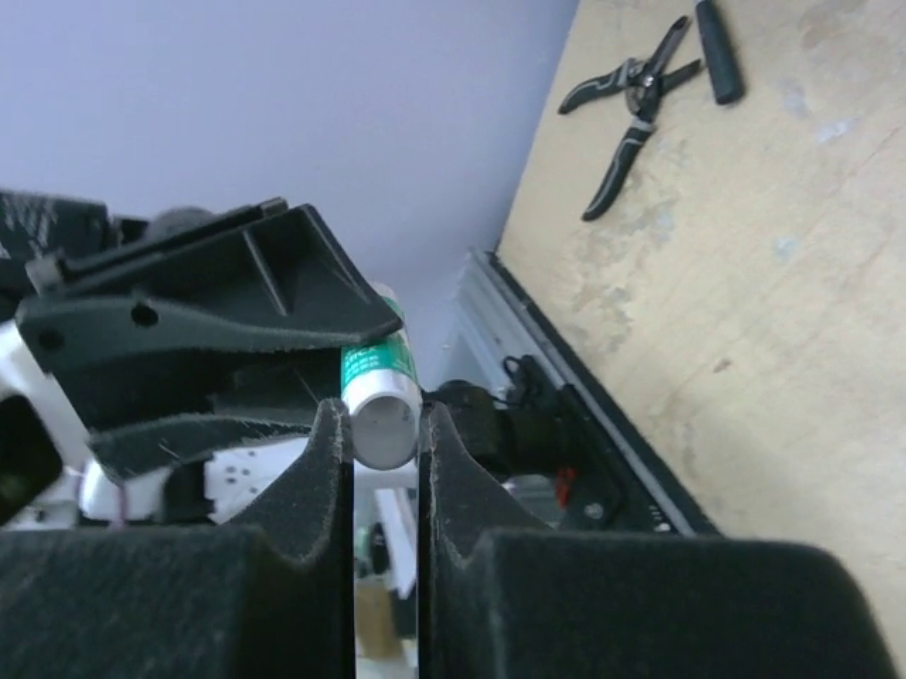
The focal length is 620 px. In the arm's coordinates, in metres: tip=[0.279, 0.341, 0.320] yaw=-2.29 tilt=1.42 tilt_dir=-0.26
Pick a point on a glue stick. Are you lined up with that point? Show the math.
Glue stick: at (382, 396)
Going straight down, the gripper lands: right of the picture
Gap right in the picture ≈ 0.016 m, after correcting for the viewing angle (in raw pixels, the point is left of the landing spot)
Gap up in the picture ≈ 0.011 m
Picture right, in the arm's axes = (cos(yaw), sin(yaw)) = (cos(-2.29), sin(-2.29)) = (-0.659, -0.752)
Picture up, in the arm's axes = (-sin(yaw), cos(yaw)) = (0.752, -0.659)
Move = gap right · picture right + gap up · picture up = 0.016 · (-0.659, -0.752) + 0.011 · (0.752, -0.659) = (-0.002, -0.019) m
Target = tip + move = (0.279, 0.341) + (-0.002, -0.019) = (0.277, 0.322) m
Length of the move = √((-0.002)² + (-0.019)²) = 0.019 m
Lined up (within 0.02 m)? 0.019 < 0.02, so yes
